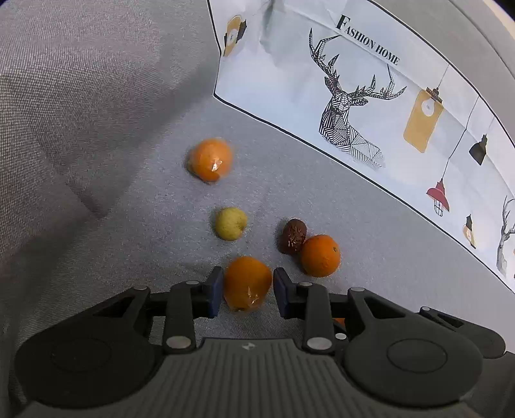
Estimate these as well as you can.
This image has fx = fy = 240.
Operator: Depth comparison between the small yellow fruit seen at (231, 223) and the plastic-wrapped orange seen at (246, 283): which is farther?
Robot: the small yellow fruit
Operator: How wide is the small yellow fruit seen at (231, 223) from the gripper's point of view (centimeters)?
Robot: 2.6 centimeters
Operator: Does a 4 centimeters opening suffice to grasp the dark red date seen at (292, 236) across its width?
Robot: yep
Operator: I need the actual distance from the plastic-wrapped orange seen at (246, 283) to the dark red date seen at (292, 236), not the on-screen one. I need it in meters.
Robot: 0.072 meters
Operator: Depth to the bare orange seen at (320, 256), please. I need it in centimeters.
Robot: 19.1 centimeters
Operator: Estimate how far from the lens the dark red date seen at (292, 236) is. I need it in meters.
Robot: 0.204 meters
